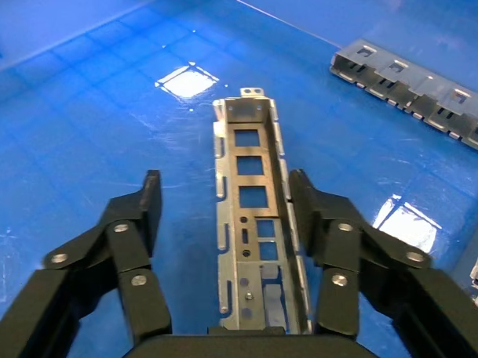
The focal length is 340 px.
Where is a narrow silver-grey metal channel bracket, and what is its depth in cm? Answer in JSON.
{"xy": [477, 121], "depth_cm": 19.9}
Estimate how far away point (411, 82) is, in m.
0.22
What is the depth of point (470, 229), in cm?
17.5
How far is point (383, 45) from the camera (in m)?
0.24
